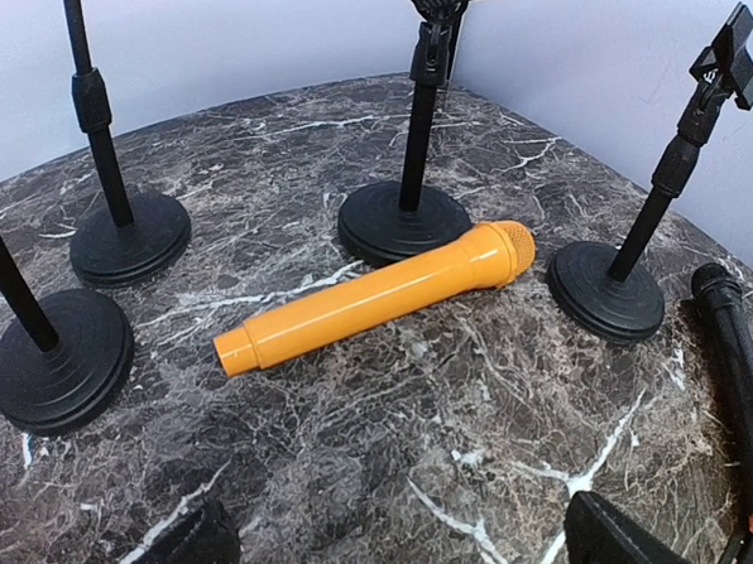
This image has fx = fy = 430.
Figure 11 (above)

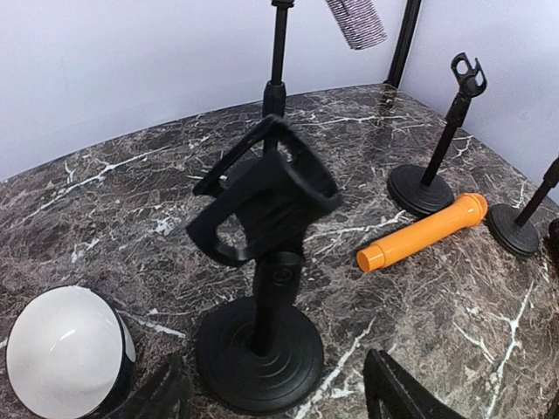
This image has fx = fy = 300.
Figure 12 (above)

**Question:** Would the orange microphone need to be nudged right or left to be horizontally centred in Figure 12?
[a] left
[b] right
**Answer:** [a] left

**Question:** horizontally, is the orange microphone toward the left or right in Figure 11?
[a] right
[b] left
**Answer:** [a] right

